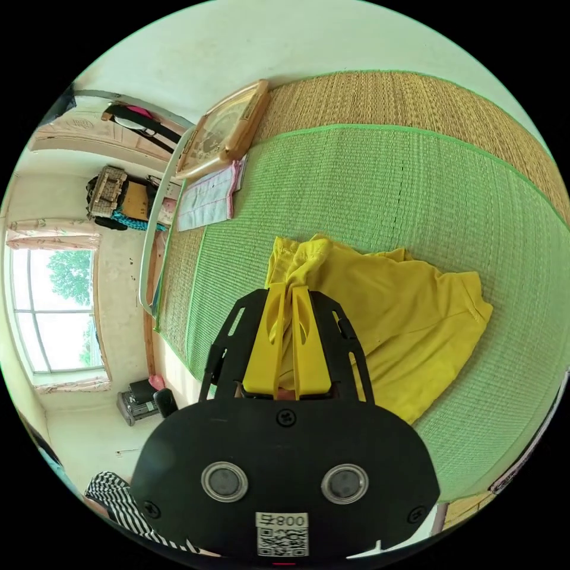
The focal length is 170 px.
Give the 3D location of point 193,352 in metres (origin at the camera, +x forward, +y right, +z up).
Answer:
(0.451, -0.296, -0.195)

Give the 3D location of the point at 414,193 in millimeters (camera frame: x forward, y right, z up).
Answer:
(179, 189, 144)

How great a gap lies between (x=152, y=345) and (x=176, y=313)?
108.30 inches

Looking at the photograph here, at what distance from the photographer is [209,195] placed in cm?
40.7

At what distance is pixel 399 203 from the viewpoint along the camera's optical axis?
19.3cm

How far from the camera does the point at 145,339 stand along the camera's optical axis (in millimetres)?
2172

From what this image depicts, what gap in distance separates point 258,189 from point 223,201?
10.7cm

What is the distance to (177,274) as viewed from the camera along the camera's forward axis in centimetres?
51.7

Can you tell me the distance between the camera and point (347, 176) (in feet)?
0.76

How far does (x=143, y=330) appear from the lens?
7.116 ft

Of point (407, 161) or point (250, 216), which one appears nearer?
point (407, 161)

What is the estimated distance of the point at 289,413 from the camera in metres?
0.05

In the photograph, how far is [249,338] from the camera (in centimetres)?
7.8

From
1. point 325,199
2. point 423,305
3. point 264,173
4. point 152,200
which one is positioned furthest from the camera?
point 152,200

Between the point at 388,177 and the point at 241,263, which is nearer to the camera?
the point at 388,177

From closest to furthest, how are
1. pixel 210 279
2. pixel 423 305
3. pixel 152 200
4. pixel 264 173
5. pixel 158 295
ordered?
pixel 423 305
pixel 264 173
pixel 210 279
pixel 158 295
pixel 152 200

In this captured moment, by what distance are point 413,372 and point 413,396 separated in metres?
0.04

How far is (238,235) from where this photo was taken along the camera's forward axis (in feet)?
1.16

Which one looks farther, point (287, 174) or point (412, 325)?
point (287, 174)

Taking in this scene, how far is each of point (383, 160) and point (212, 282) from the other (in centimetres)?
44.8

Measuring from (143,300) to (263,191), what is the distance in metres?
0.66

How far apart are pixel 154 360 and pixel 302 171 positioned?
345.3 cm

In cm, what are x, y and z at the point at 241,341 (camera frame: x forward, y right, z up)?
(7.6, -2.2, -2.4)
